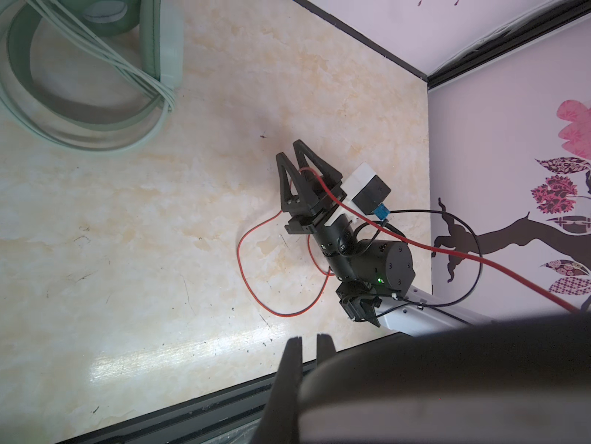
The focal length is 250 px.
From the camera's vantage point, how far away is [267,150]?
1.551ft

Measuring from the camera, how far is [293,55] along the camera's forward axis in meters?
0.506

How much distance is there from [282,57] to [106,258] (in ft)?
1.469

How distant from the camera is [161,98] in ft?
1.124

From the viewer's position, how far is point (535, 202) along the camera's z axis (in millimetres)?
592

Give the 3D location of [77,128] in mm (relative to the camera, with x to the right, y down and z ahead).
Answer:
(-284, -115, 332)

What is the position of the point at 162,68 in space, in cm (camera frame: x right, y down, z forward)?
(-16.8, -18.2, 31.5)

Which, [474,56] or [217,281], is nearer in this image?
[217,281]

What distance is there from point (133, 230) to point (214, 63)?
287 mm

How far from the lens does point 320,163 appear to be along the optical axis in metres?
0.342

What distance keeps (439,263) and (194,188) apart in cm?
76.7

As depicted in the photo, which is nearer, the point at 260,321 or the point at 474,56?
the point at 260,321

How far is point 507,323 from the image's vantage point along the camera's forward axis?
0.150 ft

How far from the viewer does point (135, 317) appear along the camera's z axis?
1.194ft

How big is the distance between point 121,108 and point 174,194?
129mm

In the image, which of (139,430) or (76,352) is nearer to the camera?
(76,352)

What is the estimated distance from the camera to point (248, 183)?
45.2cm
